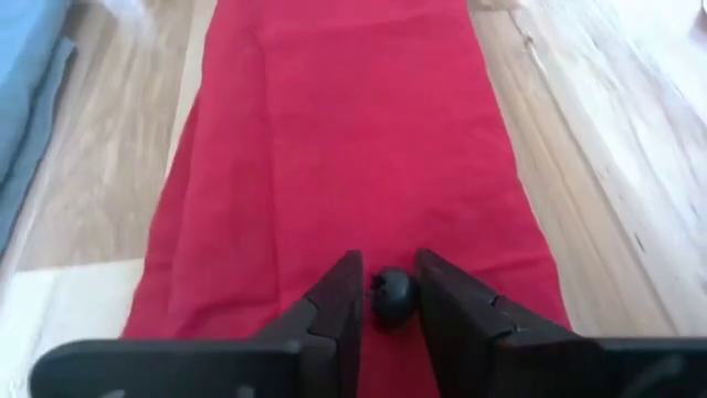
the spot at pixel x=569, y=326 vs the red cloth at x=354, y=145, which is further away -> the red cloth at x=354, y=145
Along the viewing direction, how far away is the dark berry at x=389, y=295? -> approx. 9.8 centimeters
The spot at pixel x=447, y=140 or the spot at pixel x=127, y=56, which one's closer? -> the spot at pixel x=447, y=140
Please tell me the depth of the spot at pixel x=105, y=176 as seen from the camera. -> approx. 13.9 centimeters
